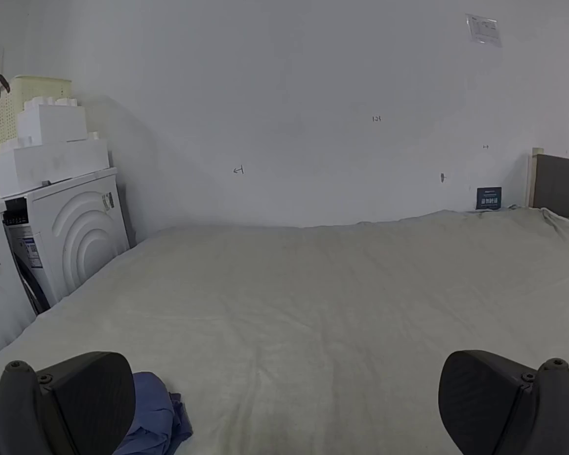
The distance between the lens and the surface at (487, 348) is 16 inches.
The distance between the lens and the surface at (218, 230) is 48 inches.
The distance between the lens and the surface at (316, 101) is 45 inches.
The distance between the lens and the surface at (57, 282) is 30 inches.
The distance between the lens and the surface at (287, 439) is 13 inches.
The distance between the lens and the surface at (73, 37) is 41 inches.
